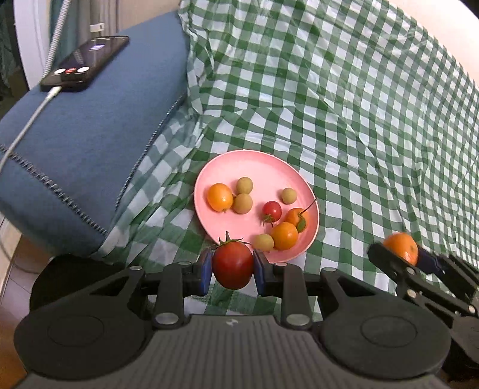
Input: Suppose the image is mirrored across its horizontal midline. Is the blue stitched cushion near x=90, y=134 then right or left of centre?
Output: left
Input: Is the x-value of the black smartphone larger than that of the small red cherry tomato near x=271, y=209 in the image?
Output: no
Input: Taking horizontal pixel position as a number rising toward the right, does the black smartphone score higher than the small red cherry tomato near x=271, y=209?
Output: no
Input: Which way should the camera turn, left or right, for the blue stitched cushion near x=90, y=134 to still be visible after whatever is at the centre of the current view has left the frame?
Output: left
